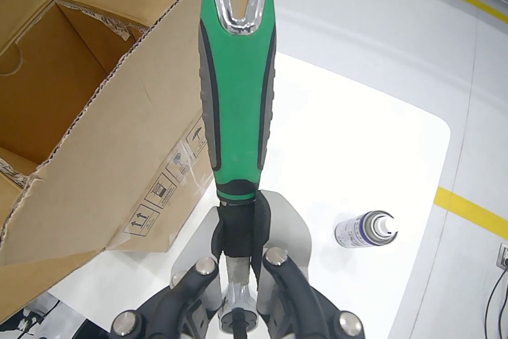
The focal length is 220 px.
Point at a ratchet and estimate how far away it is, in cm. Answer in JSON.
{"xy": [238, 94], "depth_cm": 8.0}
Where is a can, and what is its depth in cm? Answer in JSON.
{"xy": [365, 230], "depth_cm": 26.6}
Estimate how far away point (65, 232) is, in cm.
13.3
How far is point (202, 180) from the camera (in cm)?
33.7
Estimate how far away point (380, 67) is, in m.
1.167
